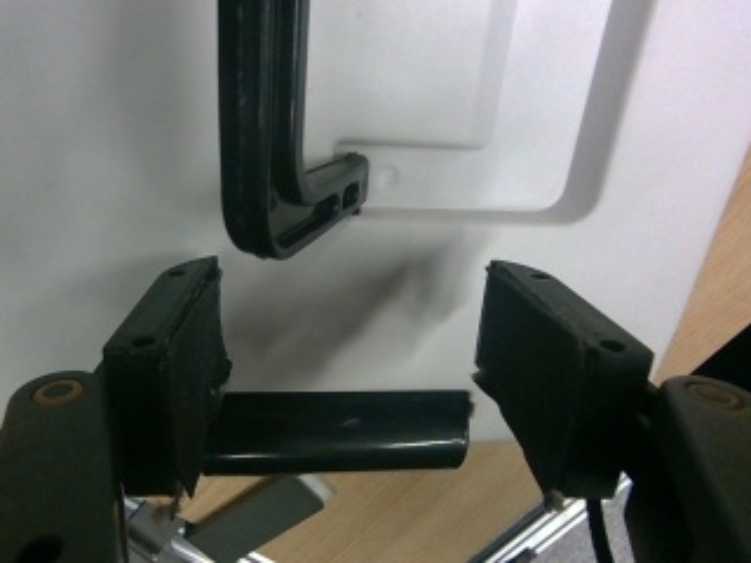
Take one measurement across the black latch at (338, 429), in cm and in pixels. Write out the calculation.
Actual span ≈ 2.0 cm
Edge pixels: (338, 393), (339, 471)
Apparent span = √((339 - 338)² + (471 - 393)²) = 78 px
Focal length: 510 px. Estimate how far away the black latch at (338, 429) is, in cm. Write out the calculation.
Distance from the camera = focal length · actual span / apparent span = 510 · 2.0 / 78 = 13.1 cm
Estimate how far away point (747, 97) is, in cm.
11.0
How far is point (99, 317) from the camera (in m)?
0.118
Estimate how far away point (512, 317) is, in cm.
8.9
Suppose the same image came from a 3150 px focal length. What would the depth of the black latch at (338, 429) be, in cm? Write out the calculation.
Distance from the camera = focal length · actual span / apparent span = 3150 · 2.0 / 78 = 80.8 cm
